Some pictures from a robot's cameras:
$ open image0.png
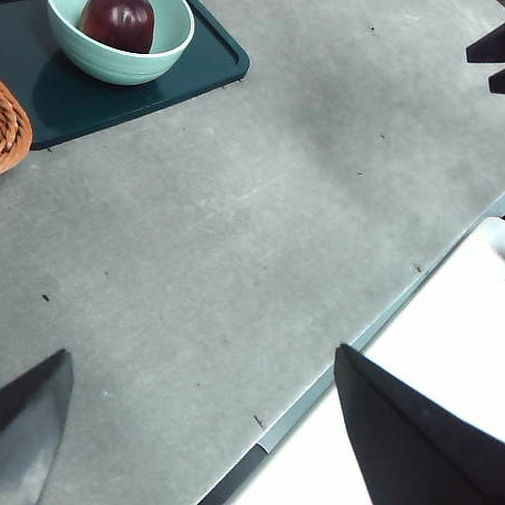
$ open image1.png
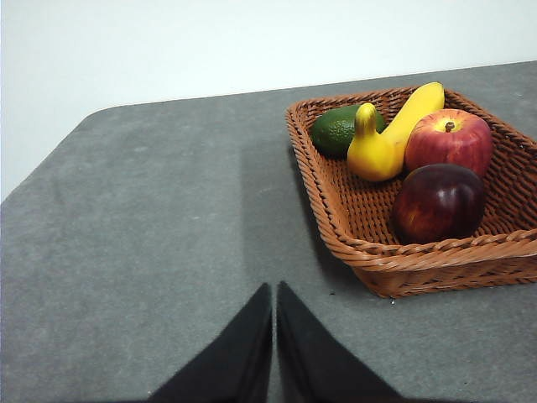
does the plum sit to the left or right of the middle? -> right
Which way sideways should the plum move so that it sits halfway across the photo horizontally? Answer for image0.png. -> right
